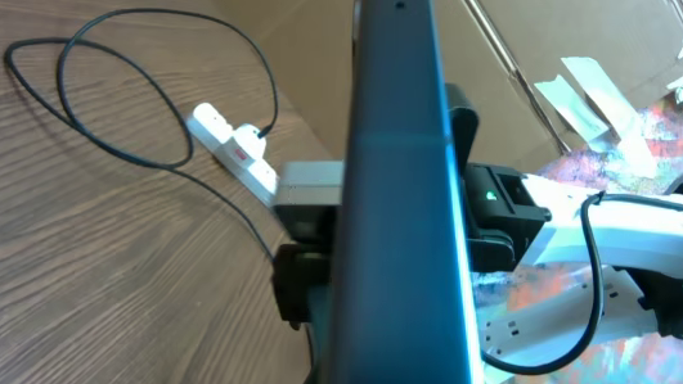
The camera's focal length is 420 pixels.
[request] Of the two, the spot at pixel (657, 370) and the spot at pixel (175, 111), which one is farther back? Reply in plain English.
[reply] Depth comparison of the spot at pixel (657, 370) and the spot at pixel (175, 111): the farther is the spot at pixel (657, 370).
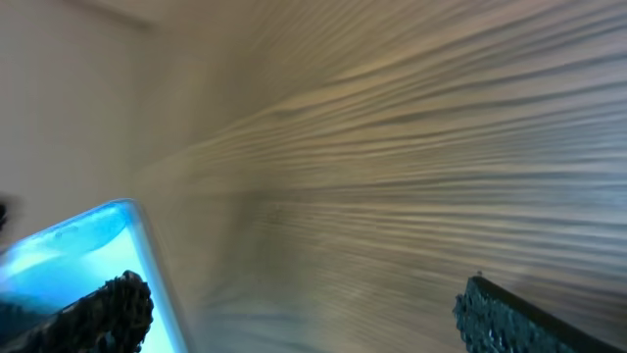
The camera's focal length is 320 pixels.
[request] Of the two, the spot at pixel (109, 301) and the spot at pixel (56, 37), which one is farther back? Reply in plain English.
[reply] Depth comparison of the spot at pixel (109, 301) and the spot at pixel (56, 37): the farther is the spot at pixel (56, 37).
